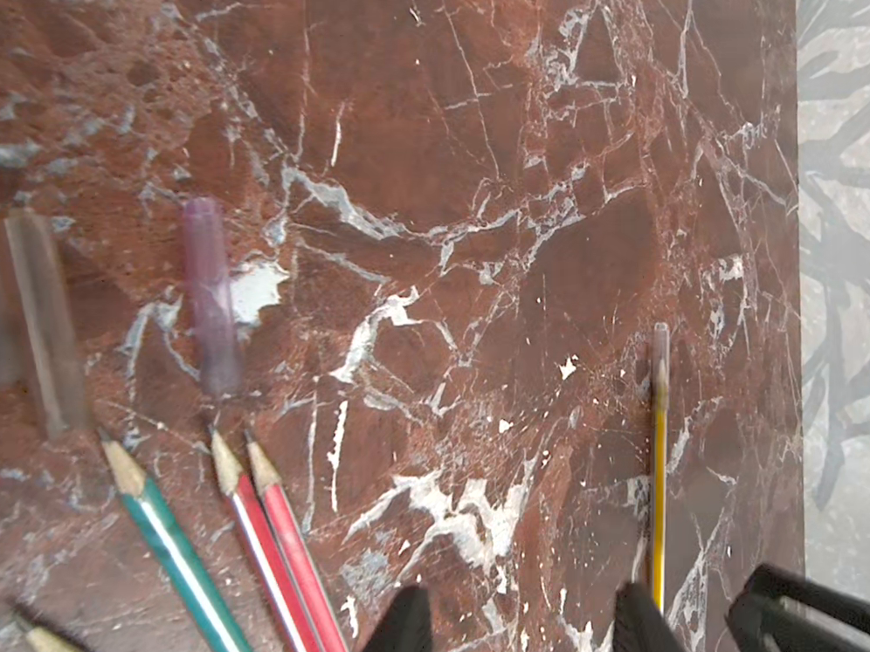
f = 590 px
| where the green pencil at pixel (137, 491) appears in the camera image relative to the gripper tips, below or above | above |
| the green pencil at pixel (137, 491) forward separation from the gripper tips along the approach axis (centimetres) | 4.0 |
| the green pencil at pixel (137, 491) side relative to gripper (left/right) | left |
